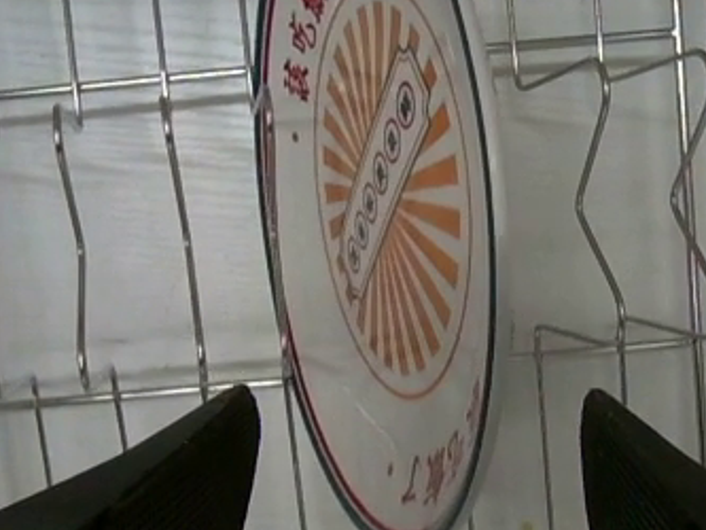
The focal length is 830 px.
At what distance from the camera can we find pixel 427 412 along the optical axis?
0.656ft

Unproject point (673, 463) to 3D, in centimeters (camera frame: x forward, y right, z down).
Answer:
(10.0, 4.1, 2.5)

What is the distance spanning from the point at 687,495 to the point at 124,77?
0.28 meters

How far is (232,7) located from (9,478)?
0.666 feet

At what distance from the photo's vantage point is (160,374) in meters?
0.33

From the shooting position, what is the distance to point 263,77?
285mm

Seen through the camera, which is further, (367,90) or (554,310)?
(554,310)

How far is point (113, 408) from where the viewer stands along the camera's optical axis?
0.34 metres

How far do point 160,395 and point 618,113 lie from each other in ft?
0.68

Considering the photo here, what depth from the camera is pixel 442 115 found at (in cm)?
18.3

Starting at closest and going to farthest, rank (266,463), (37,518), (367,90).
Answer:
(37,518)
(367,90)
(266,463)

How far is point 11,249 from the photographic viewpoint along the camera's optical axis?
1.098ft

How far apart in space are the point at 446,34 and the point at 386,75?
0.128 ft

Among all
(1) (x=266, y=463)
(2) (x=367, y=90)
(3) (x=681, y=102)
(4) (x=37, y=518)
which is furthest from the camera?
(1) (x=266, y=463)

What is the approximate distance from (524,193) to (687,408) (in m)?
0.11

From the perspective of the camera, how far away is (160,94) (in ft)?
1.07

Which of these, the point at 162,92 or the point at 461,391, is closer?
the point at 461,391

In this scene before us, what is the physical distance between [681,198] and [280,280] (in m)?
0.15

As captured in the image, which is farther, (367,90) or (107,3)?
(107,3)

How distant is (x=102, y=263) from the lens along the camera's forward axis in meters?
0.33

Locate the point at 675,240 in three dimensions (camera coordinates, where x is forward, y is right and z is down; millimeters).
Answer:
(311, 125, -10)

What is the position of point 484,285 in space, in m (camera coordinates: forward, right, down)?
(0.159, 0.026, 0.004)

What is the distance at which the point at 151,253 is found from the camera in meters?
0.33
